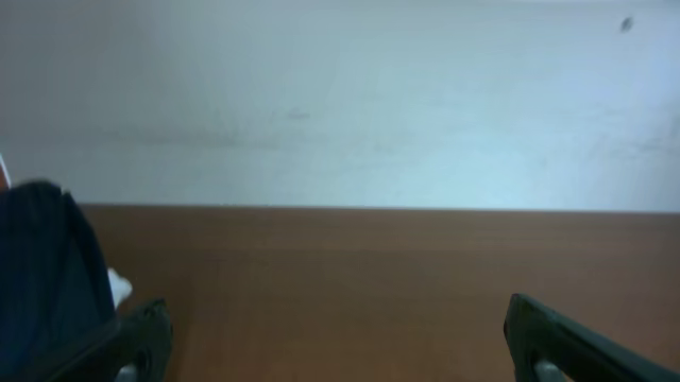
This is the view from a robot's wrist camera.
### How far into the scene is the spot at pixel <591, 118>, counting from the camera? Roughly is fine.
61 cm

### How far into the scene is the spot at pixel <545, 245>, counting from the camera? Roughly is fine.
55 cm

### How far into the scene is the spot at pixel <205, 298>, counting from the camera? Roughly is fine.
40 cm

